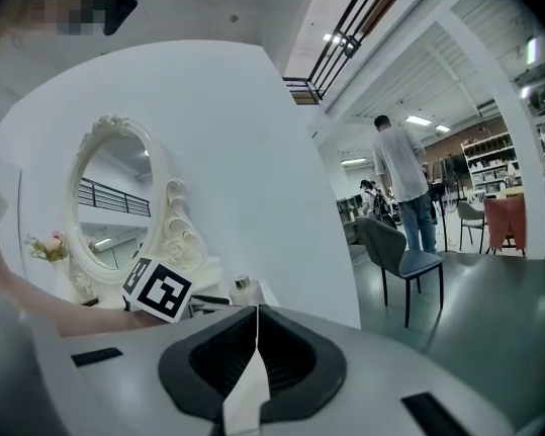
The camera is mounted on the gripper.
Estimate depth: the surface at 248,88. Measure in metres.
around 0.603 metres
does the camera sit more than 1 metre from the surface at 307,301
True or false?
false
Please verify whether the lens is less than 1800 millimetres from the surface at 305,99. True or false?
false
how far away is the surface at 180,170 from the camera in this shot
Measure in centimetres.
around 49.2 centimetres
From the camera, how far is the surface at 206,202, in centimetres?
around 50.6 centimetres
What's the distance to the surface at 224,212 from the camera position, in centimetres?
around 51.9 centimetres
